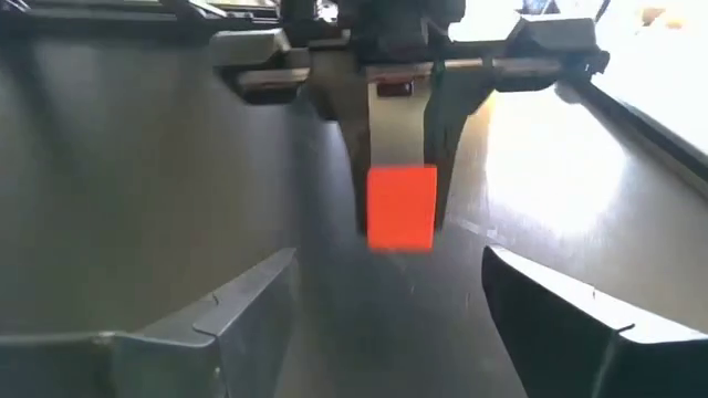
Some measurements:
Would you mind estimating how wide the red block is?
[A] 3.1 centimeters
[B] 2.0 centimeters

[A]

